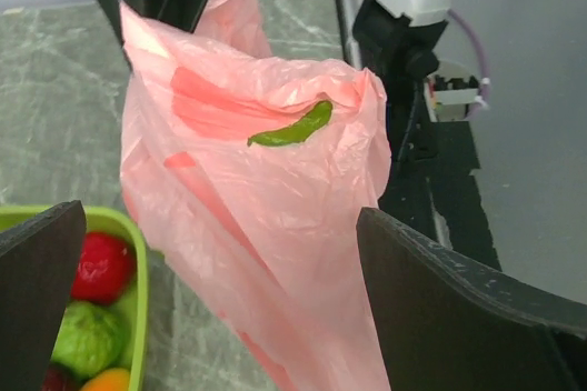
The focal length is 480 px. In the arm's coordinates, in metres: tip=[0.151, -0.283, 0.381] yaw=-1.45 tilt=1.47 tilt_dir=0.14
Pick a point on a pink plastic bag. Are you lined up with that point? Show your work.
Pink plastic bag: pixel (245, 209)
Going straight down, the gripper lands at: (245, 276)
Gap right in the image: about 0.005 m
Gap up in the image: about 0.009 m
Image right, in the arm's axes = (cos(yaw), sin(yaw)) = (cos(-1.45), sin(-1.45)) = (0.121, -0.993)
Image up, in the arm's axes = (-sin(yaw), cos(yaw)) = (0.993, 0.121)
Move = gap right * image right + gap up * image up = 0.005 * (0.121, -0.993) + 0.009 * (0.993, 0.121) = (0.010, -0.004) m
New position = tip + move = (0.151, -0.283) + (0.010, -0.004) = (0.161, -0.287) m
Length of the move = sqrt(0.010^2 + (-0.004)^2) = 0.011 m
Lined up (within 0.02 m)? 0.011 < 0.02, so yes
